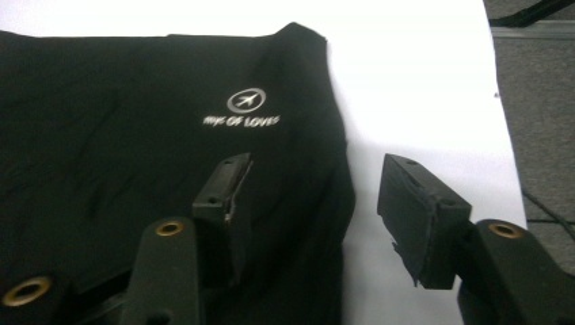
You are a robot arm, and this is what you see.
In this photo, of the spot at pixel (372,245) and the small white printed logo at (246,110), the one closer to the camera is the spot at pixel (372,245).
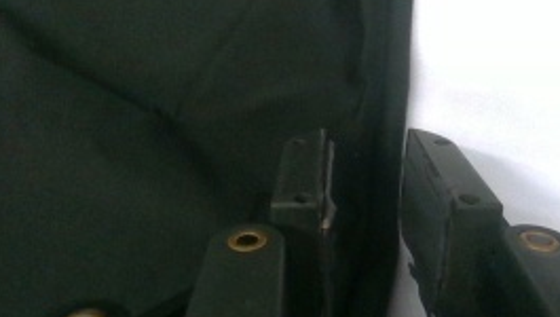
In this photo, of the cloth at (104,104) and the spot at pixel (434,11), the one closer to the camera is the spot at pixel (434,11).
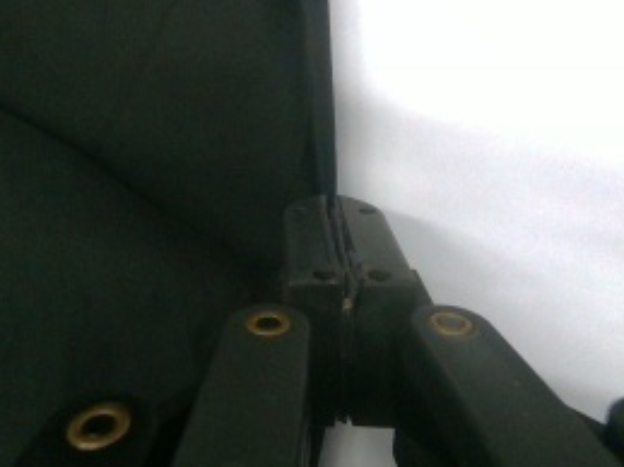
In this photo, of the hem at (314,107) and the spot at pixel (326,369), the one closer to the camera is the spot at pixel (326,369).
